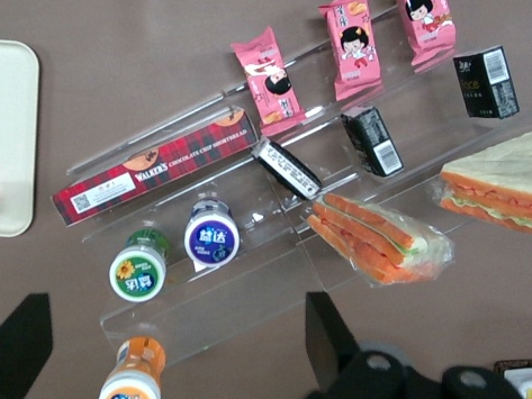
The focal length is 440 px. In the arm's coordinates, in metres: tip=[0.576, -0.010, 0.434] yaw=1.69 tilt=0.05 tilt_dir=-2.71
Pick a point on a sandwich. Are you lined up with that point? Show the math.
Sandwich: at (508, 186)
Spot straight below the gripper: (209, 161)
Offset right in the image ~ 0.265 m
Offset up in the image ~ -0.004 m
Image right, in the arm's axes = (cos(yaw), sin(yaw)) = (cos(1.69), sin(1.69)) = (-0.119, 0.993)
Image up, in the arm's axes = (-sin(yaw), cos(yaw)) = (-0.993, -0.119)
Move = offset right * image right + offset up * image up = 0.265 * (-0.119, 0.993) + (-0.004) * (-0.993, -0.119) = (-0.028, 0.264) m
Goal = tip + move = (0.576, -0.010) + (-0.028, 0.264) = (0.548, 0.254) m
Length of the move = sqrt((-0.028)**2 + 0.264**2) = 0.265 m
Lined up (within 0.02 m)? 0.265 >= 0.02, so no
